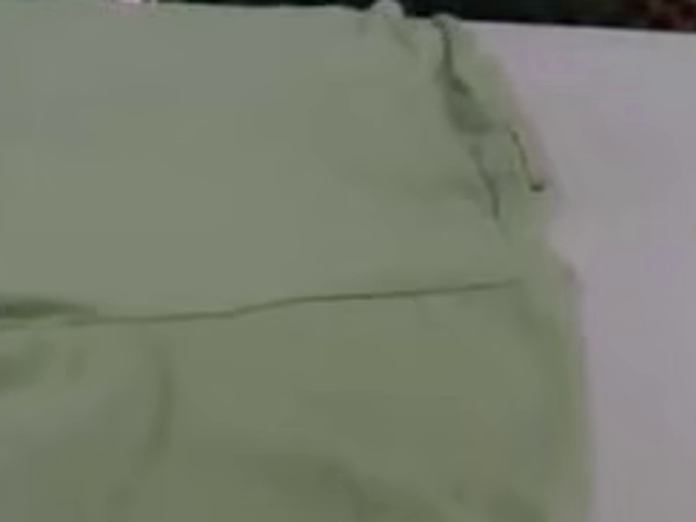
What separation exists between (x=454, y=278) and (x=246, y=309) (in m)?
0.078

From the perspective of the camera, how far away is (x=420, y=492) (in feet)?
0.816

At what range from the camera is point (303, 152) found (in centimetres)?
43.8

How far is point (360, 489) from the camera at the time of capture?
9.83 inches

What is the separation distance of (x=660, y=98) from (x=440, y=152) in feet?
0.545

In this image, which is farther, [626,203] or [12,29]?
[12,29]

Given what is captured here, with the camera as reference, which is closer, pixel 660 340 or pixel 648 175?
pixel 660 340

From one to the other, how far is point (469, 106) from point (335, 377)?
0.233m

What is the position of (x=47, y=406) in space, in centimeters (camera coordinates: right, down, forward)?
(-8.5, 4.2, 27.7)

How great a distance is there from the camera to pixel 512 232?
38.0 cm

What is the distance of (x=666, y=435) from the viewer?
0.923ft

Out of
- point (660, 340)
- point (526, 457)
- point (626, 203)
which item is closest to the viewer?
point (526, 457)

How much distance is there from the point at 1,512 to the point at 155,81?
29.5 cm

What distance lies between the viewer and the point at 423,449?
26.5 centimetres

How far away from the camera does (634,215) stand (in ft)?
1.341

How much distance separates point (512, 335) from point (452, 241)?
0.064 m

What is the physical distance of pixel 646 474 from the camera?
0.265 metres

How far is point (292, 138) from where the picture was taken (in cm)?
44.9

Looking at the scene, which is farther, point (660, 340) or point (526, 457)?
point (660, 340)

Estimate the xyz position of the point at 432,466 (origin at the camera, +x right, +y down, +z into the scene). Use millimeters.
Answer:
(24, 57, 259)

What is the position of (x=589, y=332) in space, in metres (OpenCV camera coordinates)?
(0.086, 0.025, 0.328)

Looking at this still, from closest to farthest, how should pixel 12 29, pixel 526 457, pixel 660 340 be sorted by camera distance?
pixel 526 457 < pixel 660 340 < pixel 12 29

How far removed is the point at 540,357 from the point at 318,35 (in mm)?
313
